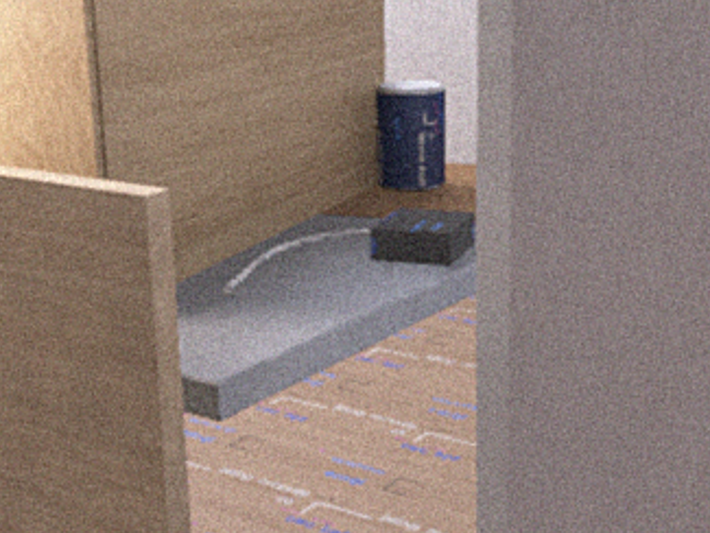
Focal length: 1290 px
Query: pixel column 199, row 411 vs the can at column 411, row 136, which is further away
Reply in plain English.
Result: When pixel column 199, row 411 and the can at column 411, row 136 are compared by camera distance, the farther is the can at column 411, row 136.
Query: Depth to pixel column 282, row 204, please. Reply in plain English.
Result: The range from the camera to pixel column 282, row 204 is 1220 millimetres.
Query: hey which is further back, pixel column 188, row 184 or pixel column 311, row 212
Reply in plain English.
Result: As for pixel column 188, row 184 and pixel column 311, row 212, the farther away is pixel column 311, row 212.
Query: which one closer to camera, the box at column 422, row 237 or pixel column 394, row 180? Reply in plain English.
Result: Of the two, the box at column 422, row 237 and pixel column 394, row 180, the one nearest the camera is the box at column 422, row 237.
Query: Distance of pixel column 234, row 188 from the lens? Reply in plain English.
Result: From where the picture was taken, pixel column 234, row 188 is about 1136 millimetres away.
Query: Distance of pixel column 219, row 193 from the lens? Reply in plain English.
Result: The range from the camera to pixel column 219, row 193 is 1113 millimetres.
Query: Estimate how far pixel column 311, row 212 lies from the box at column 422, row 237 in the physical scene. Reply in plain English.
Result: The distance separating the box at column 422, row 237 and pixel column 311, row 212 is roughly 205 millimetres.
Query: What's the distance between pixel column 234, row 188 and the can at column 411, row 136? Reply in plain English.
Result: The estimated distance from the can at column 411, row 136 to pixel column 234, row 188 is 280 millimetres.
